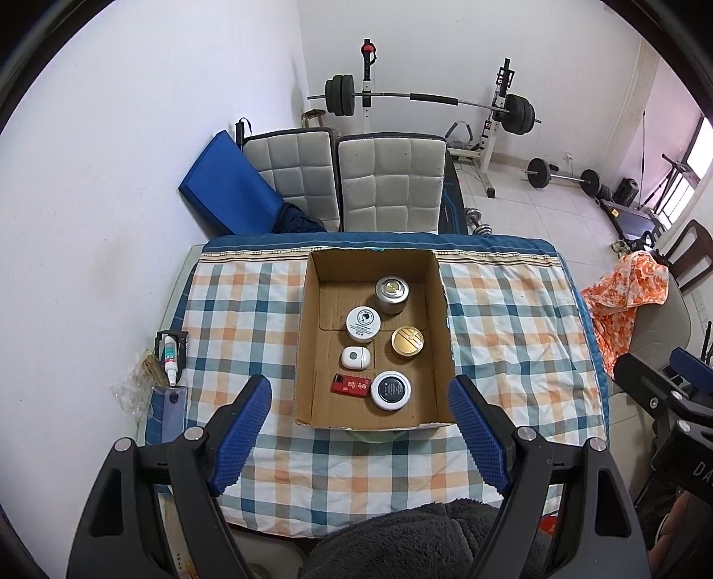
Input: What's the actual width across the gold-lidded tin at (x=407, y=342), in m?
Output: 0.065 m.
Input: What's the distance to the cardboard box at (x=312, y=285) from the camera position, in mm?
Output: 550 mm.
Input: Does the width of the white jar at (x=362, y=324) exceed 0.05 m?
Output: Yes.
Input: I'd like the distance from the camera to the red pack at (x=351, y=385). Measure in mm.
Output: 502 mm.
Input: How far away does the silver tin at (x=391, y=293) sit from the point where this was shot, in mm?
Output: 546 mm.
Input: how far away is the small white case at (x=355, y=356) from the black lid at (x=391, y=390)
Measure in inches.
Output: 3.8 in.
